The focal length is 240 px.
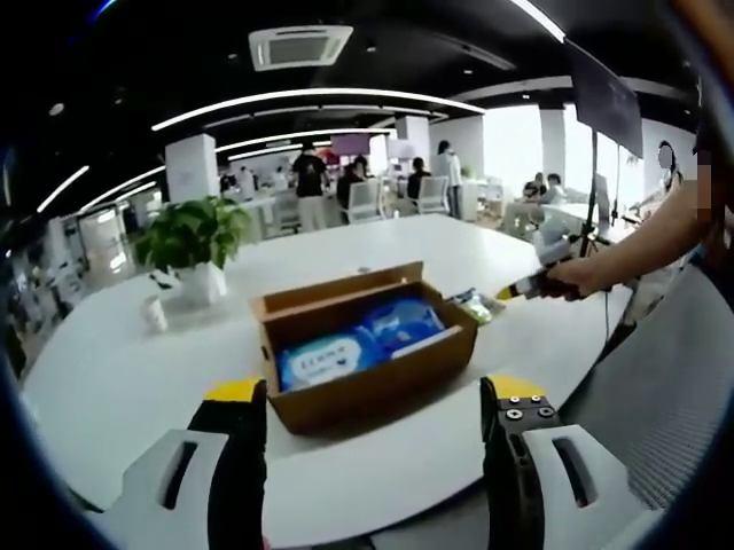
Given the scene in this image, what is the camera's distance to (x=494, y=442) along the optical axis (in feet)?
0.211

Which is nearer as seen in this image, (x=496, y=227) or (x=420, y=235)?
(x=420, y=235)

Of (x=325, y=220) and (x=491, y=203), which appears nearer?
(x=325, y=220)

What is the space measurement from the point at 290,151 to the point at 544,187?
621.0 cm

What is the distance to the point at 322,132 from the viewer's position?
5898mm

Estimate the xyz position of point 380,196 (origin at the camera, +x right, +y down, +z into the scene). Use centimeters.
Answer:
(6.3, -97.7, 300.4)

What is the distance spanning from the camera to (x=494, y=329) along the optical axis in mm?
427

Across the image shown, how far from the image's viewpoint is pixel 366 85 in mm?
3830

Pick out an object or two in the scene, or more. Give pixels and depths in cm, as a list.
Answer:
- open shoe box [365, 344]: 36.8 cm

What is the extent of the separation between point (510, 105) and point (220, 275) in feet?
19.759

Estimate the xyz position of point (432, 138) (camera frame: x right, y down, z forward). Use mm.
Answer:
(1730, -4052, 6358)

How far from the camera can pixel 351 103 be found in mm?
4664

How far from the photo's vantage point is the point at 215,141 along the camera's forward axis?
446.0cm

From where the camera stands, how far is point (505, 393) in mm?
84

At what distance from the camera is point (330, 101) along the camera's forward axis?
4.391 metres

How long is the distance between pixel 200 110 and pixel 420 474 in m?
4.725

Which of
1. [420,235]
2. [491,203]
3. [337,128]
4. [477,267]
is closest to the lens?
[477,267]

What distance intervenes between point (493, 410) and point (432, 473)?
212 millimetres
